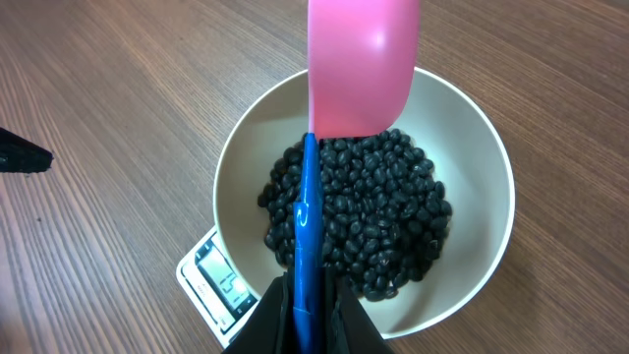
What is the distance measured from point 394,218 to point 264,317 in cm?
16.3

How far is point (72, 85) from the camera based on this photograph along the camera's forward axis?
40.1 centimetres

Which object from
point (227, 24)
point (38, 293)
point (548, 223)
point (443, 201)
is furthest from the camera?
point (227, 24)

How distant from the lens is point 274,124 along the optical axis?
0.232m

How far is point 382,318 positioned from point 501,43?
294 millimetres

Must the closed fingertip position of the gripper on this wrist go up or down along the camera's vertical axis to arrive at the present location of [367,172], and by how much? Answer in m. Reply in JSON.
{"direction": "up", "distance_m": 0.038}

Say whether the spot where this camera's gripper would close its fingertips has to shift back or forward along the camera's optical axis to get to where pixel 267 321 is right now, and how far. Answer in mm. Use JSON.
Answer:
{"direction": "back", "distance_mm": 28}

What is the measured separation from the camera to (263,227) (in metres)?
0.233

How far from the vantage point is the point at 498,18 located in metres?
0.326

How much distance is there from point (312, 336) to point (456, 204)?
0.173 m

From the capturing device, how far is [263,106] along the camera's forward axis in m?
0.217

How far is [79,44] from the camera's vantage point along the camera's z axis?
427mm

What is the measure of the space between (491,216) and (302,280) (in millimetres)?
137

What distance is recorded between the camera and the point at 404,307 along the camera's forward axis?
0.182 meters

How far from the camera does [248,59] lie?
36.4 cm

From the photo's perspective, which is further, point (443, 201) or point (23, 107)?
point (23, 107)

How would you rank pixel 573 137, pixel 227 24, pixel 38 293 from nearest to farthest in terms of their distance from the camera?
pixel 573 137, pixel 38 293, pixel 227 24

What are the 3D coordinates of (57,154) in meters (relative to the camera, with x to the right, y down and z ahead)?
(-0.293, -0.025, 0.364)

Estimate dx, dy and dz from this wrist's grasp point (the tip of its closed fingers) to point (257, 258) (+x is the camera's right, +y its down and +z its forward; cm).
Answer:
(-3.5, 1.8, 11.0)

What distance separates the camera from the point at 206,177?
12.49 inches

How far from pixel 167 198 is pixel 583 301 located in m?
0.357

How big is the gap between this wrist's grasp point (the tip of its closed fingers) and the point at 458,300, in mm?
94

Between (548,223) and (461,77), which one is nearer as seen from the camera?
(548,223)

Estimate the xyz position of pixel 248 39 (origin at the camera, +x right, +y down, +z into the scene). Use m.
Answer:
(-0.074, -0.161, 0.375)

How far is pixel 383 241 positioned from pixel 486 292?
9.9cm

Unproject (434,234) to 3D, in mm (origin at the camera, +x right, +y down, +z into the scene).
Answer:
(83, 39, 213)

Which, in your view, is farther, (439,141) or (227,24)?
(227,24)
